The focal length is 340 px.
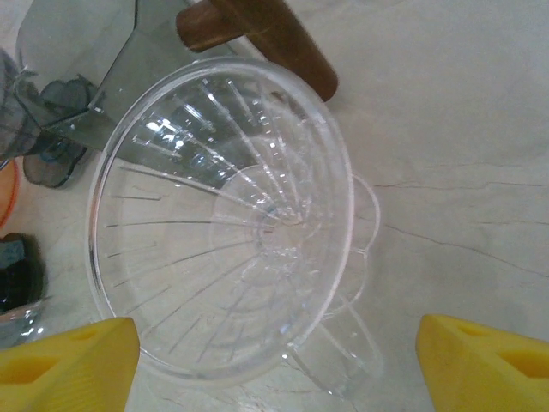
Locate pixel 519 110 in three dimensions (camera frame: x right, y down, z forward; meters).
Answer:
(0.106, -0.041, 0.142)

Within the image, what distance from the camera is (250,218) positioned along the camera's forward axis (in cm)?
19.1

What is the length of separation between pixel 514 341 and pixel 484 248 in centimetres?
7.8

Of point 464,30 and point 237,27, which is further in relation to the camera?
point 464,30

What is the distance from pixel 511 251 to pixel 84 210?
27.8cm

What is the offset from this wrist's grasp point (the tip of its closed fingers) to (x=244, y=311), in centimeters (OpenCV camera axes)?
(-1.6, 2.2, 9.3)

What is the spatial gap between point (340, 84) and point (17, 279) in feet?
0.944

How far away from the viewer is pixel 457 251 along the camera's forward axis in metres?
0.144

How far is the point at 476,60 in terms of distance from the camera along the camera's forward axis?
0.152m

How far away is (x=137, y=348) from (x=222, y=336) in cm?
9.7

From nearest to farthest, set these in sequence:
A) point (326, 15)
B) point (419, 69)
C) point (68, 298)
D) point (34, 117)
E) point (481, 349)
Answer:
point (481, 349) < point (34, 117) < point (419, 69) < point (326, 15) < point (68, 298)

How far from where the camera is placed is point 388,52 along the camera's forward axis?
17.2 cm

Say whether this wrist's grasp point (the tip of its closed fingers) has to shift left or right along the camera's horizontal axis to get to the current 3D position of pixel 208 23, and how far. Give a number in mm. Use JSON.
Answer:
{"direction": "left", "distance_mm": 24}

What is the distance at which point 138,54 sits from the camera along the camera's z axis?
0.403 feet

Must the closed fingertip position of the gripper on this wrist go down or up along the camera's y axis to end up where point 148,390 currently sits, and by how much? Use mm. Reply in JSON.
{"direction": "down", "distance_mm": 80}

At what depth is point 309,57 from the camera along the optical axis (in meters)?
0.141

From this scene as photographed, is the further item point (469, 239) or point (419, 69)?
point (419, 69)

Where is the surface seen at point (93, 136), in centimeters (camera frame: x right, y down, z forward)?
(-7.5, -3.0, 14.2)

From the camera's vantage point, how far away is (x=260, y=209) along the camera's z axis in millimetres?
189

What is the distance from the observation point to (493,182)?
14.2 cm

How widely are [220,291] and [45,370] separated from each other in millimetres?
126

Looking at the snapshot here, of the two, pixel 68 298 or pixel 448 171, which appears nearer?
pixel 448 171

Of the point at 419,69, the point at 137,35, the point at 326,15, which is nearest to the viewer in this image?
the point at 137,35

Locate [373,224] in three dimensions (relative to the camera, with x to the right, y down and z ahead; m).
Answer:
(0.050, 0.008, 0.162)

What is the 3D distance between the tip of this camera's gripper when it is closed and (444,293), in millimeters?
90

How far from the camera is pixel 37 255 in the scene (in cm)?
28.2

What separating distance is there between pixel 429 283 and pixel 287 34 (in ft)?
0.391
